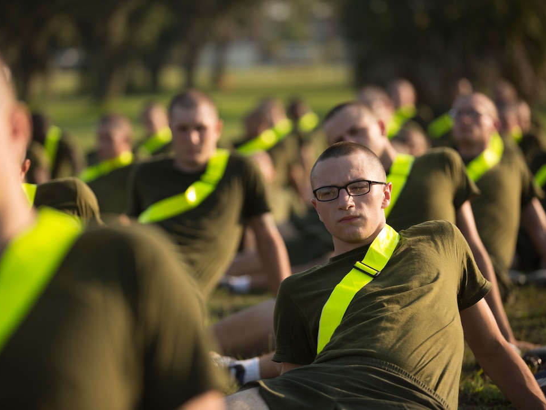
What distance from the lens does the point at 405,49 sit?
24.7 m

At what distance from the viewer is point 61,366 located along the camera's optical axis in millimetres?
1669

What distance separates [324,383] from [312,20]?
73493mm

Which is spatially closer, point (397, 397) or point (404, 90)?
point (397, 397)

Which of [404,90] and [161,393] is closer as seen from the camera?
[161,393]

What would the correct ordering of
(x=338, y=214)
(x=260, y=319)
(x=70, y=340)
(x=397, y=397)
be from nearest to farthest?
1. (x=70, y=340)
2. (x=397, y=397)
3. (x=338, y=214)
4. (x=260, y=319)

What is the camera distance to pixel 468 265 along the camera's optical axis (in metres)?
3.66

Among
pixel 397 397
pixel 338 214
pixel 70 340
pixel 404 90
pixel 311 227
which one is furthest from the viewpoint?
pixel 404 90

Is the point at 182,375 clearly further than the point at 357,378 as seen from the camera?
No

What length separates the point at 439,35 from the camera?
79.7 ft

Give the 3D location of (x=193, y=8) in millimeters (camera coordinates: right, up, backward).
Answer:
(-4858, 12076, -46435)

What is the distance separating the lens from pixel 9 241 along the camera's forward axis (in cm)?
174

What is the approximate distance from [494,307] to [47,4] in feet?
110

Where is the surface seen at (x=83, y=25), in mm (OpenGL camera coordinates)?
(-11173, 10575, -44453)

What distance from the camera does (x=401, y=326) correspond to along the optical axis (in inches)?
126

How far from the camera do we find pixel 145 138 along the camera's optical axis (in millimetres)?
12072

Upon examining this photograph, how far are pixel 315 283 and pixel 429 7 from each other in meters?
22.9

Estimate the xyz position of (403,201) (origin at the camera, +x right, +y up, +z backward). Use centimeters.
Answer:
(92, 3, -533)

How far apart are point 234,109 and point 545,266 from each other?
110 ft

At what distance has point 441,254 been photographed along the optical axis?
352 cm

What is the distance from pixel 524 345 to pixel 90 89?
56.4m

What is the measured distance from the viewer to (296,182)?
13214mm

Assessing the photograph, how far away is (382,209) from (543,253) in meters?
2.93
